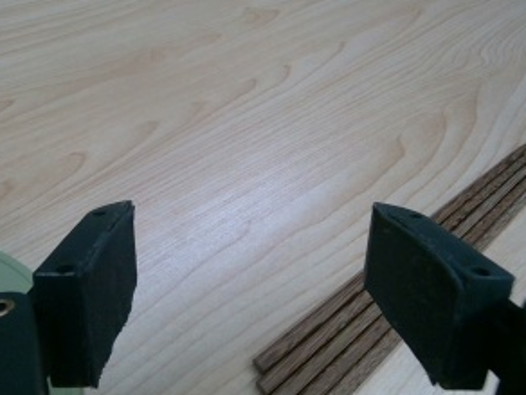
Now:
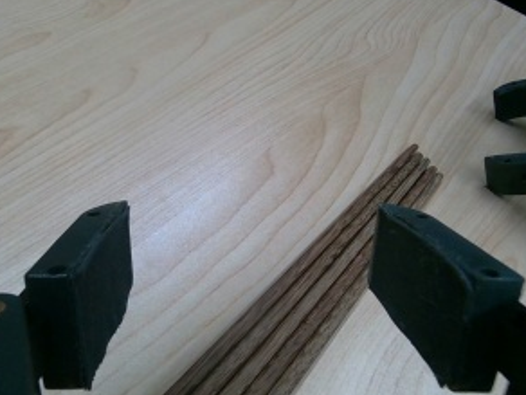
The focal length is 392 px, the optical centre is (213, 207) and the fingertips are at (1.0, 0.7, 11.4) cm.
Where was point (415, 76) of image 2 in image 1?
out of view
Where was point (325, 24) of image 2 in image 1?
[443, 39]
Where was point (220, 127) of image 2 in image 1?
[360, 115]
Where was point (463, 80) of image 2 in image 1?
out of view
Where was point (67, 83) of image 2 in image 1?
[238, 73]
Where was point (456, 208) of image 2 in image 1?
out of view
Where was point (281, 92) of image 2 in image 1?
[408, 93]
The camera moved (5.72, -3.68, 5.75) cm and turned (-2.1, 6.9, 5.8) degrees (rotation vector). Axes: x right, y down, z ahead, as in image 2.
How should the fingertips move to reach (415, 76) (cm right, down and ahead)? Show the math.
Match in image 1: out of view, so can't triangulate
Depth by eye ~ 27.9 cm
Right of the camera = (x - centre x) * depth / focal length = (415 - 213) * 27.9 / 392 = 14.4 cm
Down from the camera = (y - centre y) * depth / focal length = (76 - 207) * 27.9 / 392 = -9.3 cm
Offset = (right, down, depth) - fingertips = (14.4, -9.3, 27.9) - (1.0, 0.7, 11.4) = (13.4, -10.0, 16.5) cm
Is that point where the fingertips would close? no
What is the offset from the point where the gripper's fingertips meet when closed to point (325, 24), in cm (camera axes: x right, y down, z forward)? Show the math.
Match in image 1: (443, 39)
Lens distortion: small
Without the rotation = (443, 39) rotated by (2.1, -6.9, -5.8) degrees = (369, 13)
Disparity in x = 369 - 325 = 44 px
Pixels from centre = 369 - 213 = 156 px
Depth = (focal length * move right - pixels from centre * move ahead) / disparity = (392 * 5.72 - 156 * 5.75) / 44 = (2242.24 - 897) / 44 = 1345.24 / 44 = 30.6 cm
Right of the camera ~ 8.8 cm
Down from the camera ~ -14.4 cm
Offset = (right, down, depth) - fingertips = (8.8, -14.4, 30.6) - (1.0, 0.7, 11.4) = (7.8, -15.1, 19.2) cm
Is that point where the fingertips would close? no
